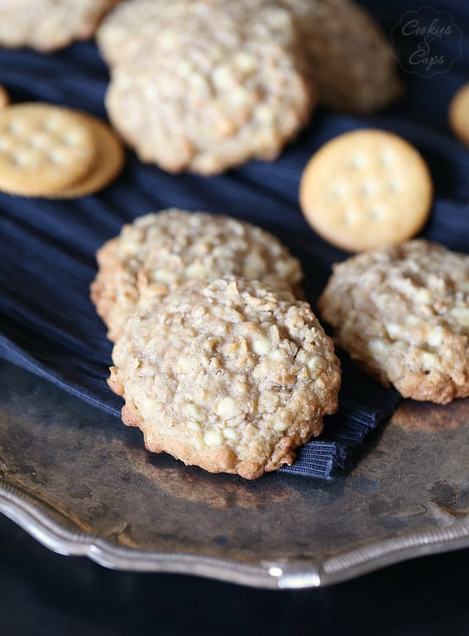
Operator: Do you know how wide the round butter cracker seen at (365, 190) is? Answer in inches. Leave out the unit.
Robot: 1.9
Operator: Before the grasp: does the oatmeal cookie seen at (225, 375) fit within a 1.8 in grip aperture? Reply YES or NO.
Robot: NO
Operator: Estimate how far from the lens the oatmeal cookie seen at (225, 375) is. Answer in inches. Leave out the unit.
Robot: 12.4
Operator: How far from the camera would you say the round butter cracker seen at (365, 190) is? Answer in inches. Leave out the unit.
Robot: 15.7
